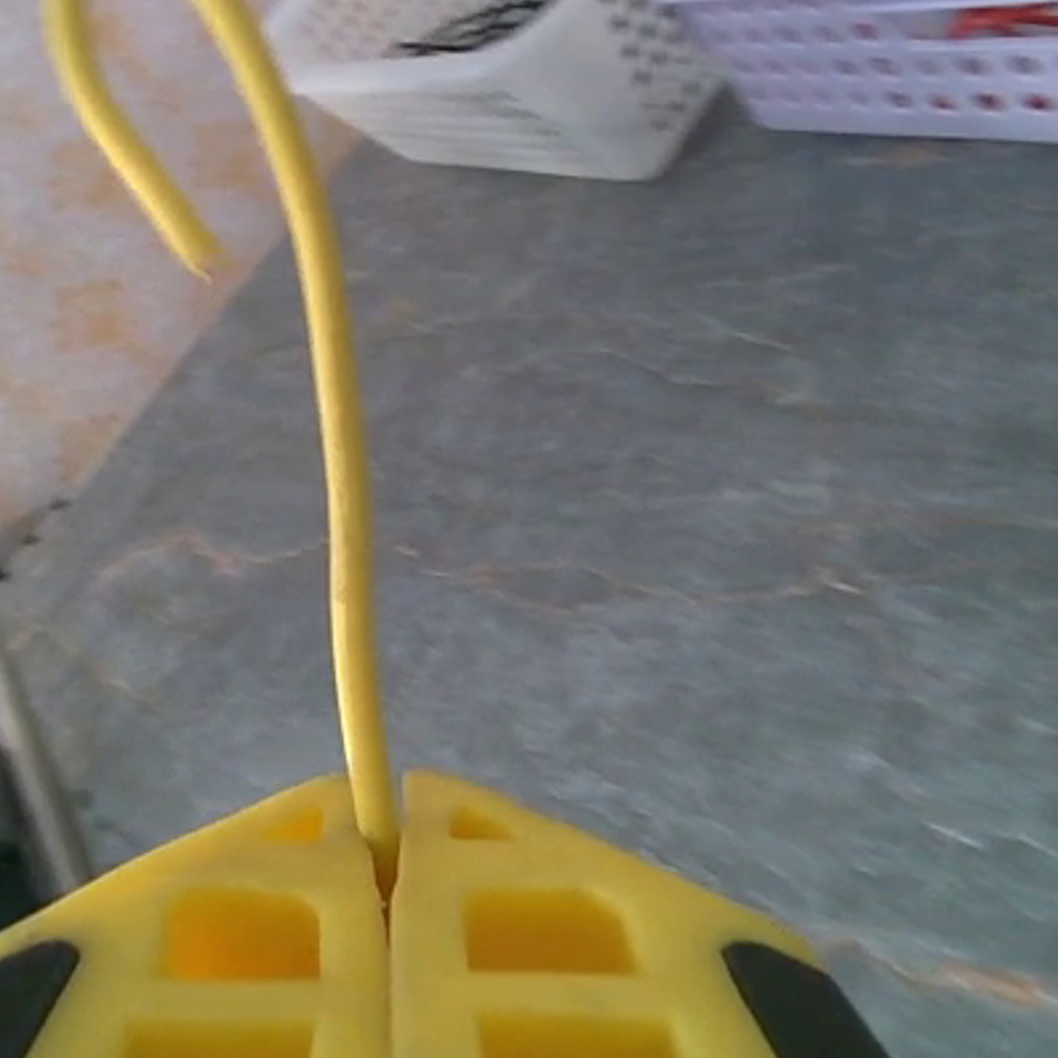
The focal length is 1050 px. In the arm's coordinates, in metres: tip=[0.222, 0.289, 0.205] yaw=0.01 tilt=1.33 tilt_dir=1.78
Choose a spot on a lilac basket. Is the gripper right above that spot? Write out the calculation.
Lilac basket: at (827, 30)
Where the gripper would land: below the image
Gap right in the image ≈ 0.078 m
Gap up in the image ≈ 0.284 m
Image right, in the arm's axes = (cos(yaw), sin(yaw)) = (cos(0.01), sin(0.01)) = (1.000, 0.010)
Image up, in the arm's axes = (-sin(yaw), cos(yaw)) = (-0.010, 1.000)
Move = gap right × image right + gap up × image up = 0.078 × (1.000, 0.010) + 0.284 × (-0.010, 1.000) = (0.075, 0.285) m
Goal = tip + move = (0.222, 0.289) + (0.075, 0.285) = (0.297, 0.574) m
Length of the move = √(0.075² + 0.285²) = 0.295 m
Lined up (within 0.02 m)? 0.295 ≥ 0.02, so no
